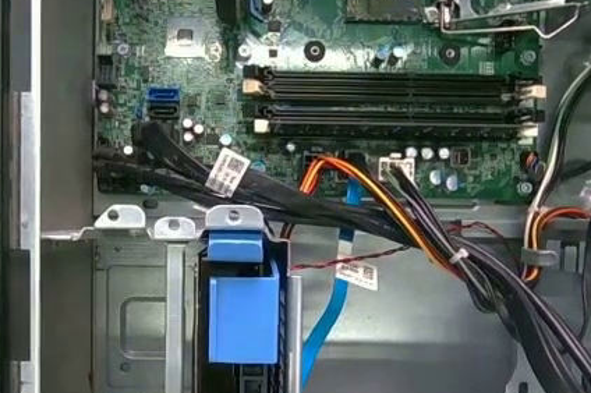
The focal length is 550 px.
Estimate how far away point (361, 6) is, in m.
0.30
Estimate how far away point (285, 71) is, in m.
0.30
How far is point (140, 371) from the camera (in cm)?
32.0
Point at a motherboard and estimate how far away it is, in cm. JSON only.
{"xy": [271, 29], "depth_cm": 30.4}
